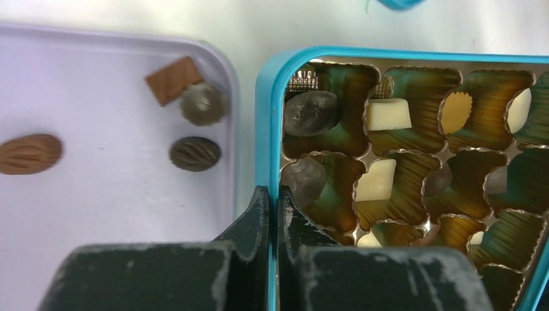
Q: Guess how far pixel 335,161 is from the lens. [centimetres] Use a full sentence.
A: The distance between the lens and pixel 335,161 is 16.3 centimetres.
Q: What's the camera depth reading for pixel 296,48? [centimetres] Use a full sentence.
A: The depth of pixel 296,48 is 21.1 centimetres.
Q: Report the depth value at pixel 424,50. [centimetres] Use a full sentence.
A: Pixel 424,50 sits 23.4 centimetres from the camera.
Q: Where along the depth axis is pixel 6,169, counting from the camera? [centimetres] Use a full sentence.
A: The camera sees pixel 6,169 at a depth of 16.9 centimetres.
